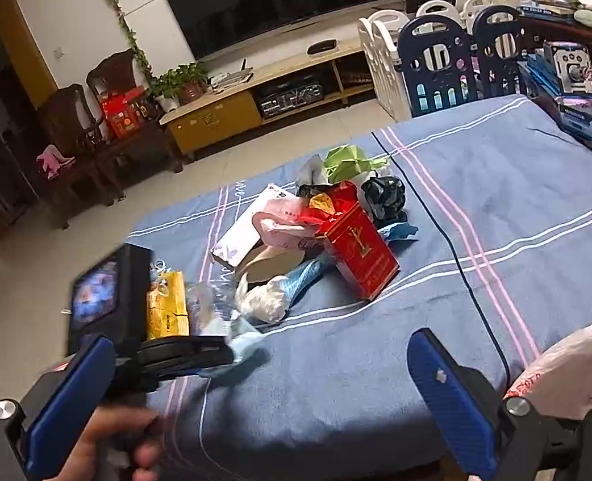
depth of the point at (292, 96): 220cm
closer to viewer the point at (78, 105) vs the point at (249, 172): The point at (249, 172)
depth at the point at (166, 60): 232cm
farther item, the point at (429, 314) vs the point at (70, 178): The point at (70, 178)
Distance (the point at (70, 178), the point at (249, 172)): 154cm
point-to-point distance the point at (166, 60)–the point at (429, 314): 271cm
the point at (84, 39) distance from lens: 214cm
